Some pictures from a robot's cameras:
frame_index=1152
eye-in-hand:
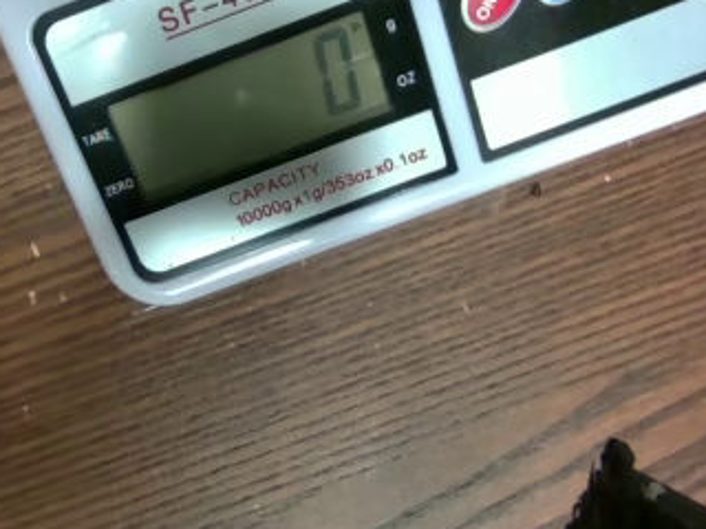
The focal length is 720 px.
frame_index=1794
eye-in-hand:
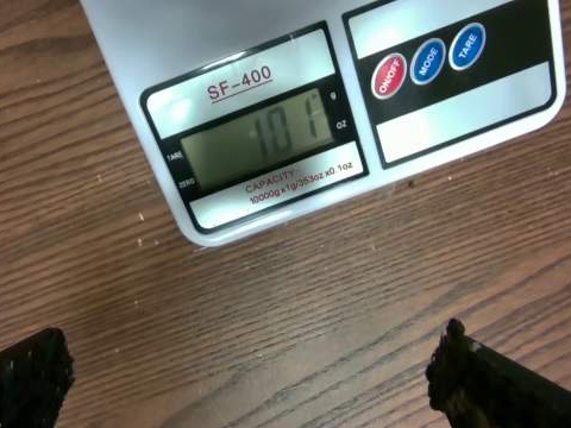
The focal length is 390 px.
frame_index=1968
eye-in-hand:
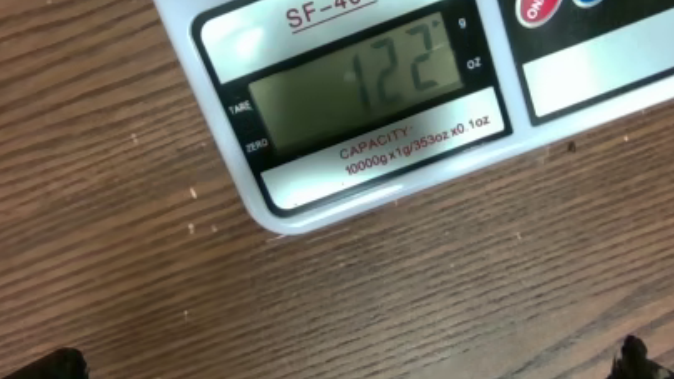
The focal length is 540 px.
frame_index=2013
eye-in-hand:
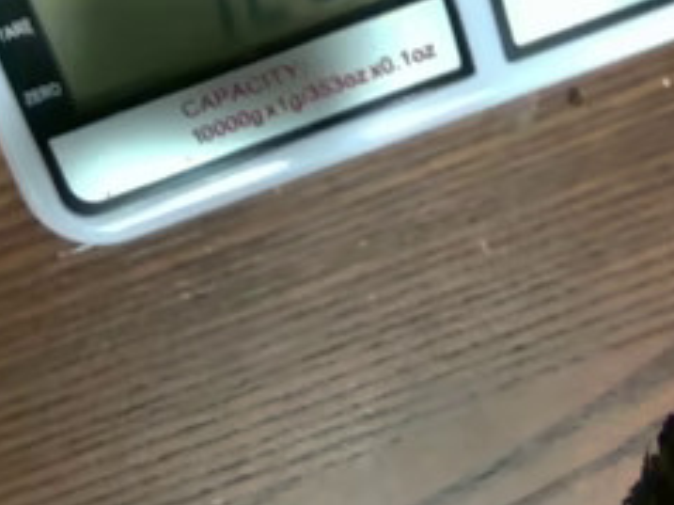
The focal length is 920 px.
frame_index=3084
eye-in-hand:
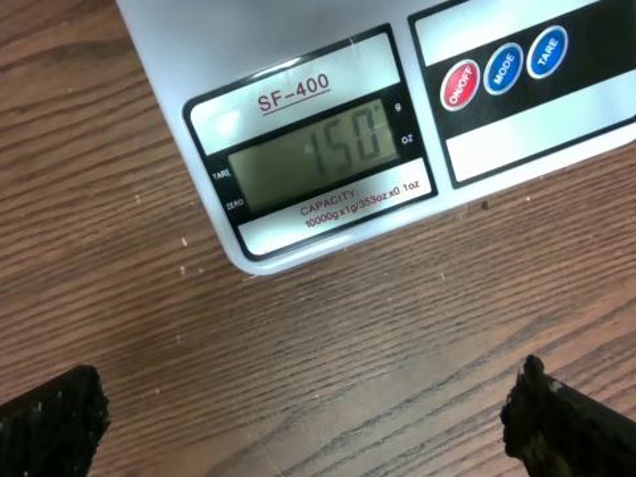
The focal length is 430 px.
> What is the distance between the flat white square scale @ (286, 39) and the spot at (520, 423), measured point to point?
~119 millimetres
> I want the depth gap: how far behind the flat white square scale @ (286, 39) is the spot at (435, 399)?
It's 47 millimetres deeper.
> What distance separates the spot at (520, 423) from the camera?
Its depth is about 97 millimetres.
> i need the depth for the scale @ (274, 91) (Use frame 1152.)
About 136 millimetres.
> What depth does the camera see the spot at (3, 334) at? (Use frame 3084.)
Roughly 164 millimetres from the viewpoint.
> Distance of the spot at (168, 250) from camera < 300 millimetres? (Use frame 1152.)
yes
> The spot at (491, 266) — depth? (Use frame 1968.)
Depth: 165 millimetres.
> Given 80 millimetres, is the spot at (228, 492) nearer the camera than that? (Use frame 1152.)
no
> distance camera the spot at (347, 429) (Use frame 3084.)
The depth is 176 millimetres.
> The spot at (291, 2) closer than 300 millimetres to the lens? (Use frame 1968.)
yes
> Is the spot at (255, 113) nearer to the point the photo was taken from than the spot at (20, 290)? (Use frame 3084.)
yes
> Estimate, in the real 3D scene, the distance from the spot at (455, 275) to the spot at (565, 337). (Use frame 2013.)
Around 25 millimetres.
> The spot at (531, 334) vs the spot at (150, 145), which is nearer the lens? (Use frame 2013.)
the spot at (150, 145)
